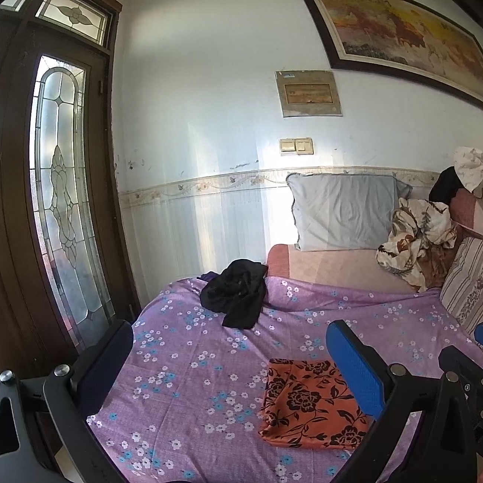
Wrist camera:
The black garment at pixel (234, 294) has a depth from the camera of 94.5 cm.
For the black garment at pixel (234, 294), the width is 26.1 cm.
